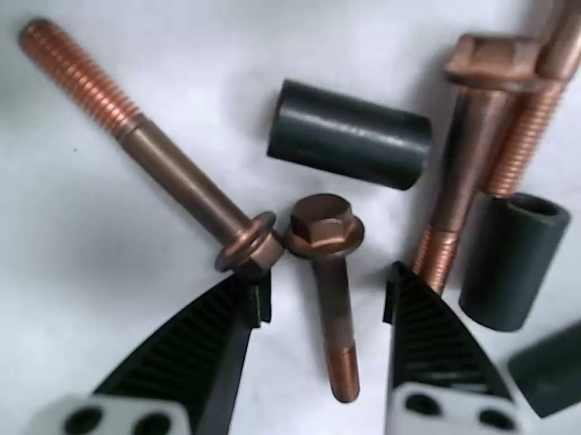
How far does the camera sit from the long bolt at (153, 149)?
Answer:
9.7 cm
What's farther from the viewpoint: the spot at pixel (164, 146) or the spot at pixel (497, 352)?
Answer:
The spot at pixel (497, 352)
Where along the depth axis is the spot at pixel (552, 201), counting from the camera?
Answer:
11.3 cm
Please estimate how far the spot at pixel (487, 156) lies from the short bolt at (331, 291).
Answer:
5.1 cm
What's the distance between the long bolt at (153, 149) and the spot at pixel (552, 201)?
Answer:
10.6 cm
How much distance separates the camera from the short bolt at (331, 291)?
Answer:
11.2 cm
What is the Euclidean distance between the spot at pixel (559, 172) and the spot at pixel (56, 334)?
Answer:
15.7 cm
